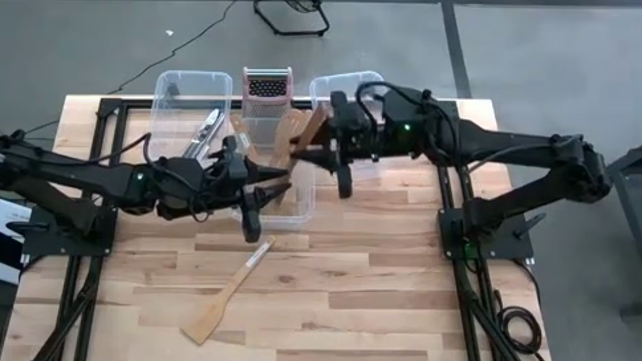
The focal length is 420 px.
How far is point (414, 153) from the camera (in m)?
0.68
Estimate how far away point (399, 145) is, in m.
0.67
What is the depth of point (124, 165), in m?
0.66
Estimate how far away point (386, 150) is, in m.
0.67
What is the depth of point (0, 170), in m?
0.64
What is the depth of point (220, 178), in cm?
64.1
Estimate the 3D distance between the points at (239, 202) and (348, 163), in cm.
18.3
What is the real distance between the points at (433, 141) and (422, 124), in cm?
4.9
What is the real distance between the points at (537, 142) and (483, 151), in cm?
8.9
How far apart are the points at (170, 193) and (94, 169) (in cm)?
15.8
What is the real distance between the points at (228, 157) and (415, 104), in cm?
28.0
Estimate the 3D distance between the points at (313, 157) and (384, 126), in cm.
12.2
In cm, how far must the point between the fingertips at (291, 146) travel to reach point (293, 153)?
1.5
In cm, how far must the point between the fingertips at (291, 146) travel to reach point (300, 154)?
2.4
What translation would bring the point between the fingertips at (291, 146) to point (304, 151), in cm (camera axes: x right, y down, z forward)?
2.1, 1.0, -2.0
